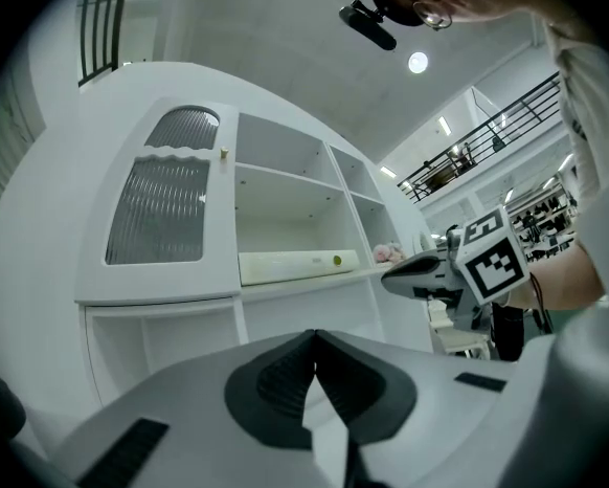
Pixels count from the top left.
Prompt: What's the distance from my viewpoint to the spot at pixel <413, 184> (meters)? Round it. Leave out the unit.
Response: 4.03

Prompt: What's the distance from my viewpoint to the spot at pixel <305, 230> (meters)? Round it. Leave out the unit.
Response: 0.69

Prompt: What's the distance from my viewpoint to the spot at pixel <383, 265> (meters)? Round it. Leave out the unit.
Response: 0.51

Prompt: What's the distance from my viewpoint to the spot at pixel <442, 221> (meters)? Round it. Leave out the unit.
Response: 2.93

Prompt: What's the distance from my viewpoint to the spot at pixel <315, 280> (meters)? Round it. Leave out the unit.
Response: 0.35

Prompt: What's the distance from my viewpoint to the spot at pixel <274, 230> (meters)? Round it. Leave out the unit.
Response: 0.61

